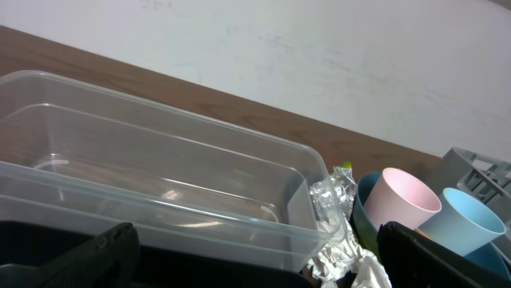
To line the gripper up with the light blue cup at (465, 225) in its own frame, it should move 10 inches right and 6 inches down.
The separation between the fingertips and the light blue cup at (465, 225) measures 13 inches.
